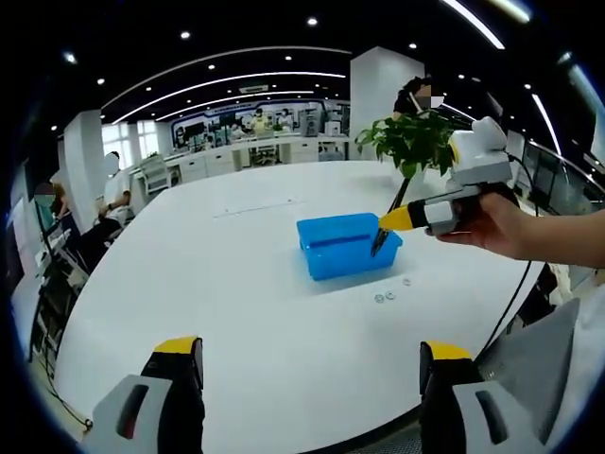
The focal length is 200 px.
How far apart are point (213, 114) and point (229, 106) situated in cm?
50.2

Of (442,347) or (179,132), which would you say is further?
(179,132)

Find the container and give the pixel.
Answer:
[344, 246]

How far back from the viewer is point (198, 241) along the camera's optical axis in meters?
0.426

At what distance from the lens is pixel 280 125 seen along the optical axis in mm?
4125

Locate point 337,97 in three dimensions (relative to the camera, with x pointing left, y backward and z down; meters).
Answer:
(-0.634, -4.213, -3.831)

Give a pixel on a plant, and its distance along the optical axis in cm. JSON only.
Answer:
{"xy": [417, 141], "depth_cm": 52.3}

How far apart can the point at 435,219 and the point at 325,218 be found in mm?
228

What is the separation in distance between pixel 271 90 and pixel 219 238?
501.3cm

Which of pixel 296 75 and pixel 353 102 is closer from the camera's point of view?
pixel 353 102

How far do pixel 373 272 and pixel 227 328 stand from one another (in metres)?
0.253

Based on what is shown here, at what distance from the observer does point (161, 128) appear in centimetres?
367.7

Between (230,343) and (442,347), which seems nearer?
(442,347)

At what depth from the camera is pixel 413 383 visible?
0.170 meters

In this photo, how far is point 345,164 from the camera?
1.030 meters

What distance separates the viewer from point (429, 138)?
50.8cm

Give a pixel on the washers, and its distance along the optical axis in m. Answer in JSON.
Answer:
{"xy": [385, 298], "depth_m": 0.286}

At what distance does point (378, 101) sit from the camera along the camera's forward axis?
2112 mm

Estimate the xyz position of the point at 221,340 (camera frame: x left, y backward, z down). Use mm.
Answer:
(123, -226, 131)

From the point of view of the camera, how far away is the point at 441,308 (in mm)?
257
